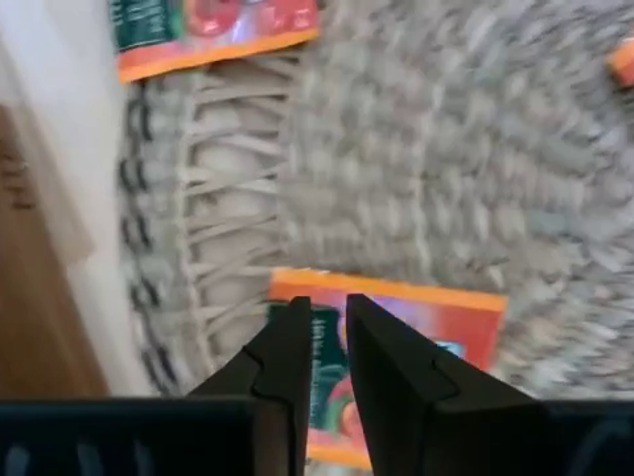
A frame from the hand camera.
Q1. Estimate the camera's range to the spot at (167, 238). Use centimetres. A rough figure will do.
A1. Its depth is about 16 centimetres.

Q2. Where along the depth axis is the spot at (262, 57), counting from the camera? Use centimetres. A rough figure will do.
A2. I'd say 15 centimetres.

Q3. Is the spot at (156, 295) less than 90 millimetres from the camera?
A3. No

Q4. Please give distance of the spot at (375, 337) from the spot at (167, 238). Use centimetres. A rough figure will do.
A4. My estimate is 10 centimetres.

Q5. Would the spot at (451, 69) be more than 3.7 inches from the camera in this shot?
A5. Yes

